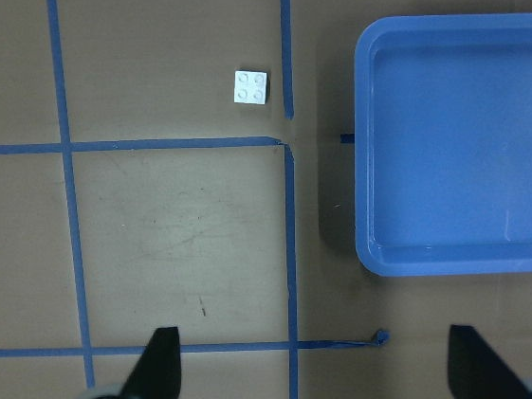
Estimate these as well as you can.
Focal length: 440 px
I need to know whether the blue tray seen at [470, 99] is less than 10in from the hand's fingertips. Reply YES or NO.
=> NO
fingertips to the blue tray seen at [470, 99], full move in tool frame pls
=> 7.3in to the right, 3.9in up and 12.8in forward
